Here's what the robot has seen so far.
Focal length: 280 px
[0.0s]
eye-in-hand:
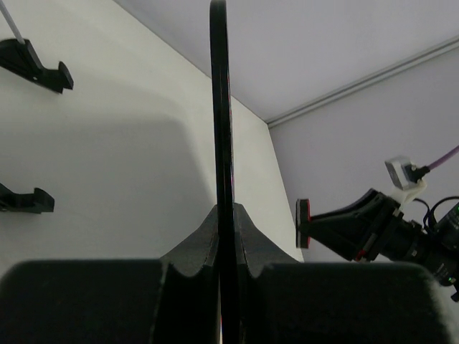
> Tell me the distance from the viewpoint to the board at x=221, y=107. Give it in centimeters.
9.7 centimeters.
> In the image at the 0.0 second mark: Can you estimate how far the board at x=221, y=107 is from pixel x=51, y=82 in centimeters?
29.8 centimeters.
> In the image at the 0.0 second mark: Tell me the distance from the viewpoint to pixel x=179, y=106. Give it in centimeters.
55.3 centimeters.
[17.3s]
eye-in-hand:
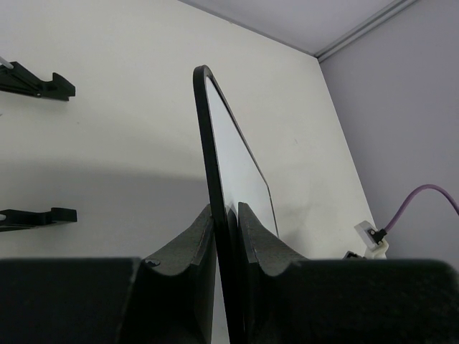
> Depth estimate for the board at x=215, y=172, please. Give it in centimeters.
12.3 centimeters.
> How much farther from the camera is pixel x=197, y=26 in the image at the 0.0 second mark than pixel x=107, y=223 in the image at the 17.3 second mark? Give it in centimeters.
28.1 centimeters.
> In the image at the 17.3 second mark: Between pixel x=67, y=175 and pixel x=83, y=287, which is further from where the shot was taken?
Pixel x=67, y=175.
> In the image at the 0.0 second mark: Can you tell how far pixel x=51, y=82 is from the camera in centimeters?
30.8 centimeters.
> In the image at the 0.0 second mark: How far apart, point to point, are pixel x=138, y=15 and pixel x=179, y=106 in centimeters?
19.5 centimeters.
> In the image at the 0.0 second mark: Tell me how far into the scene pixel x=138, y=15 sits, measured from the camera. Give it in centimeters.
54.6 centimeters.
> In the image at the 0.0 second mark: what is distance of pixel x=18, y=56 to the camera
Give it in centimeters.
27.5 centimeters.
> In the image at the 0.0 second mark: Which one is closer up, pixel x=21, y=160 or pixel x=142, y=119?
Pixel x=21, y=160.
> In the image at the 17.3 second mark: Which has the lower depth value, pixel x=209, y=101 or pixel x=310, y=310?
Pixel x=310, y=310.
